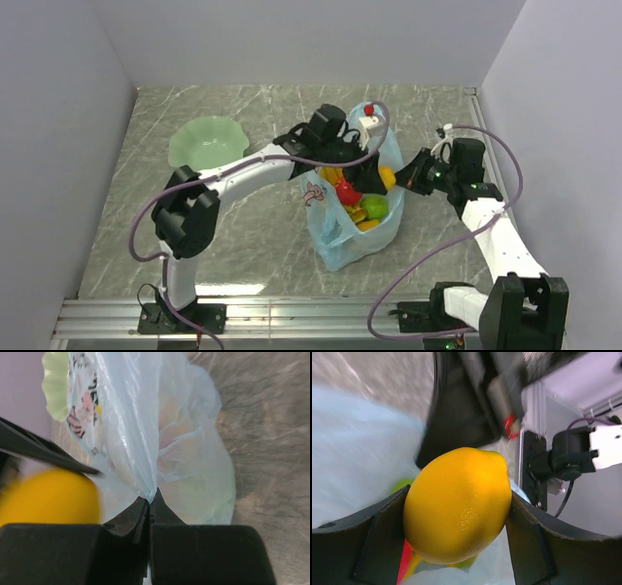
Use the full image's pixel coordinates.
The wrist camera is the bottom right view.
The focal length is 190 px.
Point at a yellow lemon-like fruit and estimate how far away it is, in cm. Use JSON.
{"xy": [458, 504], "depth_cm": 10.1}
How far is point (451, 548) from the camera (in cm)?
10.0
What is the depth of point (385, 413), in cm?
33.0
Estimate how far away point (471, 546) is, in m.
0.10
